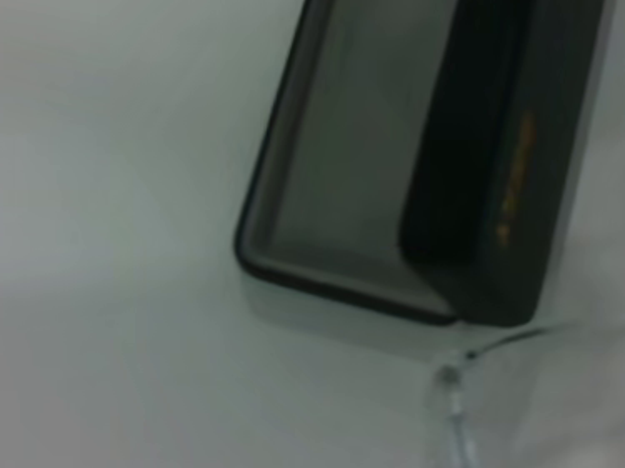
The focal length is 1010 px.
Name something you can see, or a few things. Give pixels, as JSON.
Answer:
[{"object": "case", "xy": [457, 70]}]

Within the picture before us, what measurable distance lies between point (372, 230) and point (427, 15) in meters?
0.07

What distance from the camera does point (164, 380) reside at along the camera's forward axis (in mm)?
284

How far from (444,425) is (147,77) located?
0.13 meters

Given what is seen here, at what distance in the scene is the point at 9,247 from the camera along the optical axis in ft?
0.96

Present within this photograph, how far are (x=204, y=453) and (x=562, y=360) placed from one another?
10.4 cm

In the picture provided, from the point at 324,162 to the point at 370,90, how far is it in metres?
0.03

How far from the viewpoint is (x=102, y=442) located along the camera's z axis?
11.00 inches

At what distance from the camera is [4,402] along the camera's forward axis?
281 mm

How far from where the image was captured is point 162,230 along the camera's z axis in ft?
0.97

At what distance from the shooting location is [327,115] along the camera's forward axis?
29.9cm

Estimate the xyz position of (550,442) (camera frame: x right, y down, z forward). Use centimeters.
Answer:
(6.6, 5.8, 28.0)

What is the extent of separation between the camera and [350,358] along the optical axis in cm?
28.6

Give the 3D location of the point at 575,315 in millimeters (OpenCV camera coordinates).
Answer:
(76, 23, 289)

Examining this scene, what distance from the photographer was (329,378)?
0.28 meters
